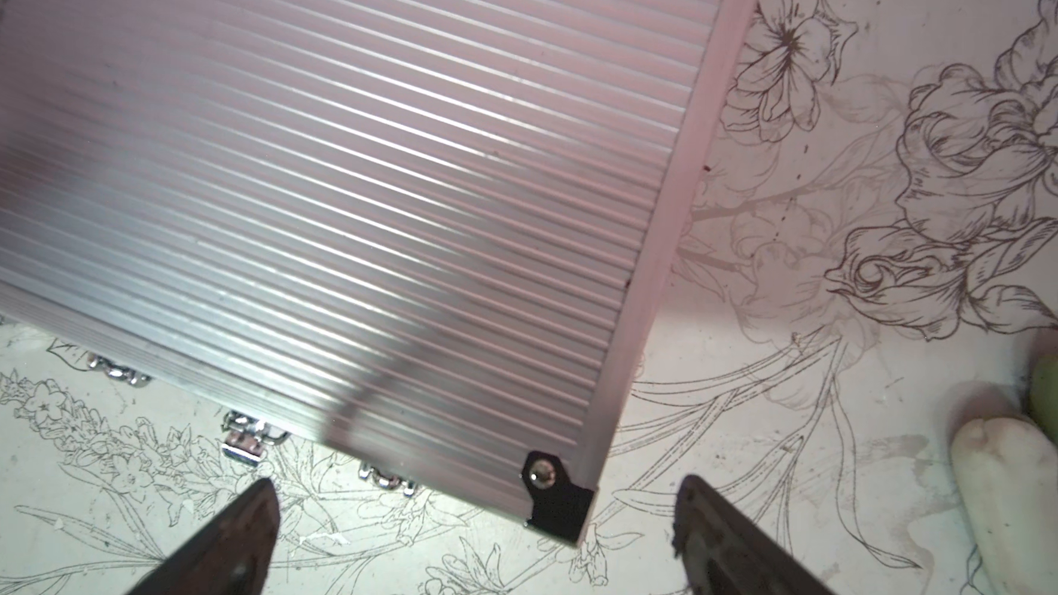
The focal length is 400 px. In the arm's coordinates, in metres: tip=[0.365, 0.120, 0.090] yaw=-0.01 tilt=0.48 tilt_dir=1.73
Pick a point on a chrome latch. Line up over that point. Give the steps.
Chrome latch: pixel (248, 450)
Where the gripper would land: (483, 471)
Error right in the picture ≈ -0.112 m
Error up in the picture ≈ -0.024 m, after correcting for the viewing angle (in raw pixels, the point is above the landing spot)
Picture right, in the arm's axes = (cos(yaw), sin(yaw)) = (cos(-0.01), sin(-0.01)) = (1.000, -0.010)
Picture up, in the arm's axes = (-sin(yaw), cos(yaw)) = (0.010, 1.000)
Move = error right × picture right + error up × picture up = -0.112 × (1.000, -0.010) + (-0.024) × (0.010, 1.000) = (-0.112, -0.023) m
Goal = tip + move = (0.365, 0.120) + (-0.112, -0.023) = (0.253, 0.097) m
Length of the move = √((-0.112)² + (-0.023)²) = 0.114 m
Lined up to begin with (within 0.02 m)? 0.114 ≥ 0.02, so no
